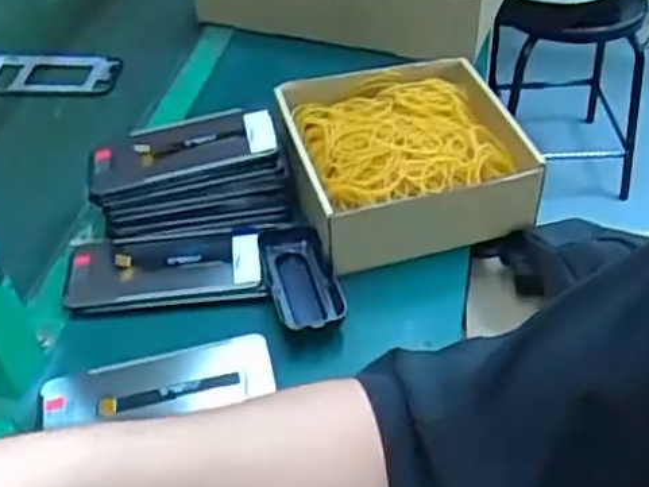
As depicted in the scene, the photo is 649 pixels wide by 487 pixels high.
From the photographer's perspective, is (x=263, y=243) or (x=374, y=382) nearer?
(x=374, y=382)

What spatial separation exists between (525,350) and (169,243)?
0.410 meters

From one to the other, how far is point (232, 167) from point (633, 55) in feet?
5.648

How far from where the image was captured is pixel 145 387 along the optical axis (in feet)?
1.810

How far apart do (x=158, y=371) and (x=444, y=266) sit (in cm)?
26.2

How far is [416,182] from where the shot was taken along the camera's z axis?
65.3cm

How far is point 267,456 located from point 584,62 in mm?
2037

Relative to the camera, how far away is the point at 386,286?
66.6 cm

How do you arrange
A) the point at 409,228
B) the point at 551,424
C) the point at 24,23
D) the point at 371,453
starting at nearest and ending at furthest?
the point at 551,424
the point at 371,453
the point at 409,228
the point at 24,23

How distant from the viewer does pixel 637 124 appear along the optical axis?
209.2cm

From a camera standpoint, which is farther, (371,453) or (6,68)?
(6,68)

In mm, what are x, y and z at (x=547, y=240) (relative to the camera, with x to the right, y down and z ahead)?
(188, -2, 658)

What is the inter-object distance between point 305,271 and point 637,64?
5.691ft

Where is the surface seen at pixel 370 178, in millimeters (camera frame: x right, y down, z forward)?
(38, -53, 654)

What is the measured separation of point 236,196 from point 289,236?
0.060m

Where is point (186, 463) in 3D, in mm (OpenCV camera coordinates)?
(-52, 84, 304)

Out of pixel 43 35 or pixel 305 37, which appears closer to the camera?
pixel 305 37

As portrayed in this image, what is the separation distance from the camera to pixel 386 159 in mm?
662

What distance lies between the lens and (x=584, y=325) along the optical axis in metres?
0.322

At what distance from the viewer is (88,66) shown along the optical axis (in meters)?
0.947

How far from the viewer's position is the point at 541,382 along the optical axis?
0.315 metres

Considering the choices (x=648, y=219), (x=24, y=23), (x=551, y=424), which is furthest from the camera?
(x=648, y=219)

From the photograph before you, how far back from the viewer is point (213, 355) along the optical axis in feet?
1.869
